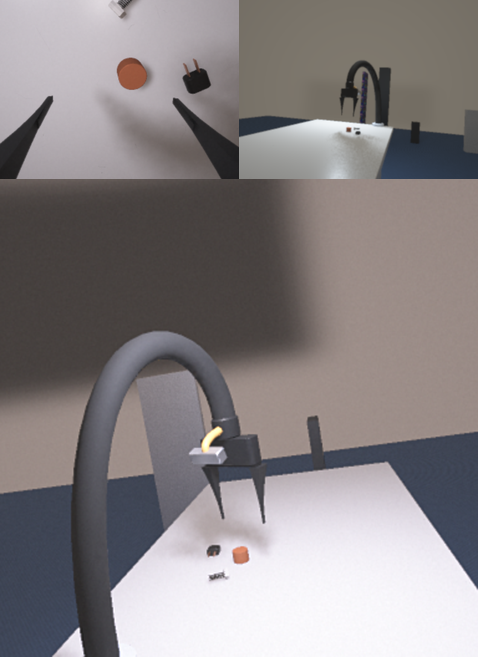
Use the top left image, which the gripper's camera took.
| the plug @ (196,79) depth value | 246 millimetres |
| the cylinder @ (131,74) z distance from camera | 225 millimetres |
| deeper of point (168,50) and point (237,132) | Point (237,132) |
